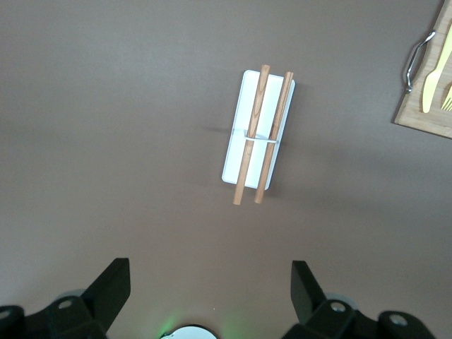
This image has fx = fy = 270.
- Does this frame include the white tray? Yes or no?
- Yes
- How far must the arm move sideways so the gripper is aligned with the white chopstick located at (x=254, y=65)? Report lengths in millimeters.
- I can't tell, because I don't see any white chopstick.
